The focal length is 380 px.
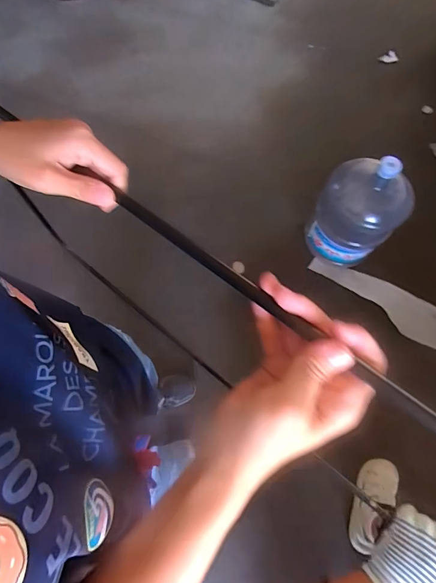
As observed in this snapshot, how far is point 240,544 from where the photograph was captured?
1.239 metres

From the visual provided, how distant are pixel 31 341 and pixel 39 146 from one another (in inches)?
5.52

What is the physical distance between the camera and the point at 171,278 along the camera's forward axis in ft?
3.207

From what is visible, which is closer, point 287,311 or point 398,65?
point 287,311

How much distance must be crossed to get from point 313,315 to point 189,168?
153.9cm

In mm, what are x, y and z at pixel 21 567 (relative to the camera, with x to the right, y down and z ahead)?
(-92, 126, 182)

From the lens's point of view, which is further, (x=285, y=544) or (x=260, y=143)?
(x=260, y=143)

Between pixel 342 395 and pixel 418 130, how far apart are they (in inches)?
75.29

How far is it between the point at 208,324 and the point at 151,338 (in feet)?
0.972

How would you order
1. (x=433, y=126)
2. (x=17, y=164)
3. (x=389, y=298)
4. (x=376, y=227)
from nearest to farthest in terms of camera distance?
(x=17, y=164) → (x=376, y=227) → (x=389, y=298) → (x=433, y=126)

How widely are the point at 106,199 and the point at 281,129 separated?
1.738m

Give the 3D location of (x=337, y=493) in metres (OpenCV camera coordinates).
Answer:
(0.353, 0.598, 1.222)

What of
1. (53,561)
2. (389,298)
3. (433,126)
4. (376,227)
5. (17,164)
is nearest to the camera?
(53,561)

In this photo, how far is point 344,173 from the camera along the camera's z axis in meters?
1.241

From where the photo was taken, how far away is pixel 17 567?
0.592 ft

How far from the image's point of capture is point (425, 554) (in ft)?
1.770

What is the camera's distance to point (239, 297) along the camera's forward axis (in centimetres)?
101.6

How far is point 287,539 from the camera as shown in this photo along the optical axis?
122.0 cm

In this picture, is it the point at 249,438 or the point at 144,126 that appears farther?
the point at 144,126

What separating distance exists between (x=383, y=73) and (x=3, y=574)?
2.175 m

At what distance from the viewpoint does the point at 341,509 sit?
3.939 feet

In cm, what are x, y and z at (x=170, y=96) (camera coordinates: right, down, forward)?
(-24.0, -98.6, 179.1)

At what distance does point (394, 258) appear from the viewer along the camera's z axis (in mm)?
1910
